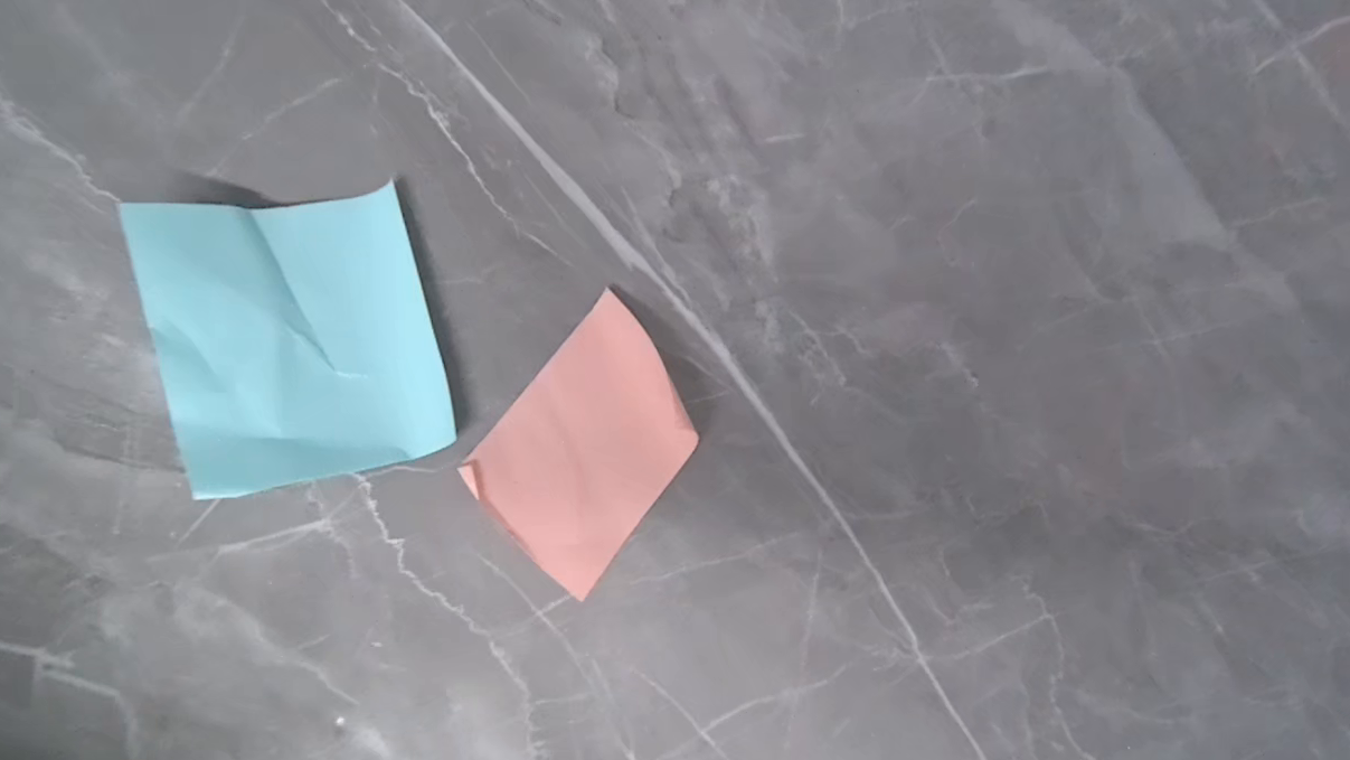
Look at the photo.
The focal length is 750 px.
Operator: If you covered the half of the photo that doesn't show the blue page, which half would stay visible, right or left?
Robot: Left
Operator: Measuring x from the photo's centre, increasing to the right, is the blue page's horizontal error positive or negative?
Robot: Negative
